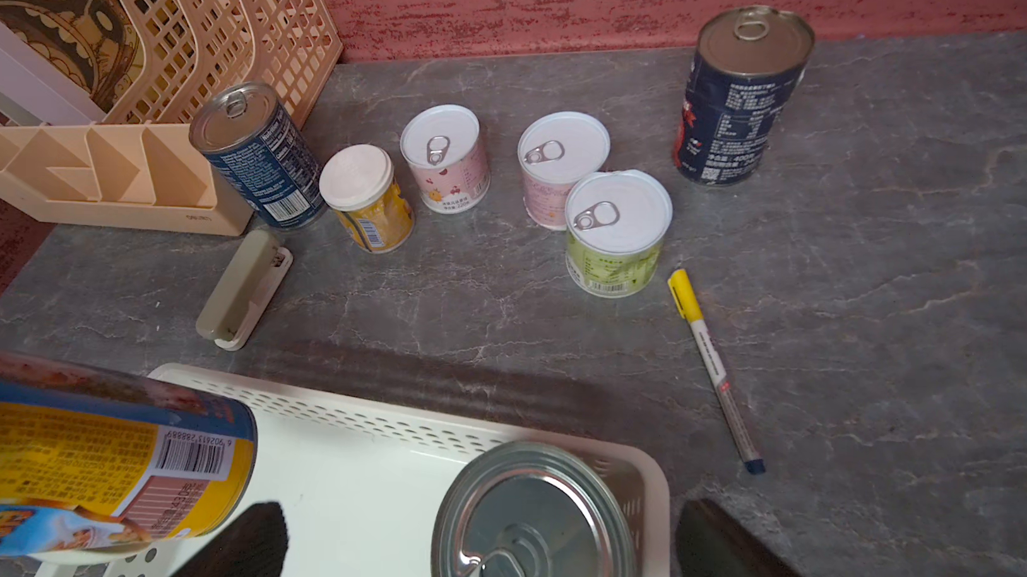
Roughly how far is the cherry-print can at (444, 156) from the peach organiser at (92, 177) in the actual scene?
The straight-line distance between the cherry-print can at (444, 156) and the peach organiser is 43.1 cm.
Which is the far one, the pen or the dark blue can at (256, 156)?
Of the two, the pen and the dark blue can at (256, 156), the farther is the dark blue can.
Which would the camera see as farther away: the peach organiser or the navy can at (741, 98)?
Out of the peach organiser and the navy can at (741, 98), the one further from the camera is the peach organiser.
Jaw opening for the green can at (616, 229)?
Measured across, the green can at (616, 229) comes to 6.8 cm.
